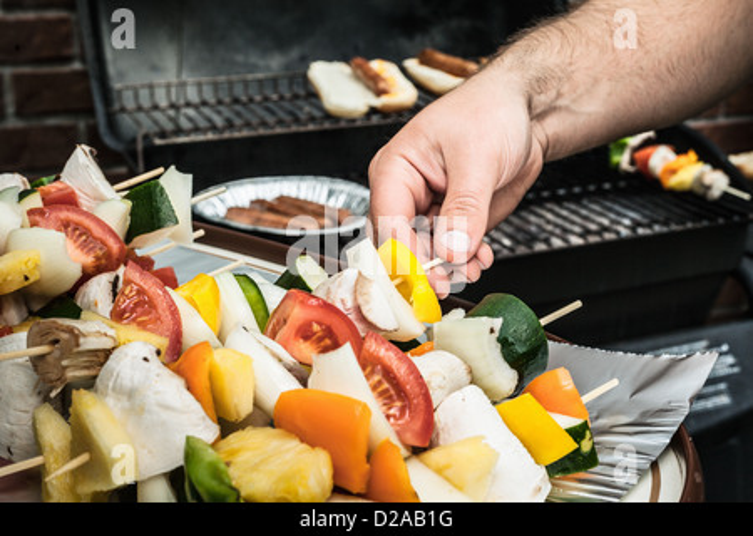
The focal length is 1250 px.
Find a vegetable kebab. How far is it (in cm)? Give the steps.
Position in the image: (673, 168)
Opposite edges: (613, 146), (748, 196)
Apparent size = sqrt((748 - 613)^2 + (196 - 146)^2) = 144 px
True size ≈ 19.3 cm
Distance from the camera = focal length * true size / apparent size = 1250 * 19.3 / 144 = 167.5 cm
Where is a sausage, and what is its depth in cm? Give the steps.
Position in the image: (256, 216)
Opposite edges: (226, 213), (288, 221)
Apparent size = sqrt((288 - 226)^2 + (221 - 213)^2) = 63 px
True size ≈ 7.2 cm
Distance from the camera = focal length * true size / apparent size = 1250 * 7.2 / 63 = 142.9 cm
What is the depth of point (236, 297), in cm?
91.7
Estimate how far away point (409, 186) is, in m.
1.11
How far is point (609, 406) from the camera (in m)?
0.90
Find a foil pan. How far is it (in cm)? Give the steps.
Position in the image: (286, 188)
Opposite edges: (194, 205), (368, 200)
Apparent size = sqrt((368 - 194)^2 + (205 - 200)^2) = 174 px
True size ≈ 22.0 cm
Distance from the camera = focal length * true size / apparent size = 1250 * 22.0 / 174 = 158.0 cm
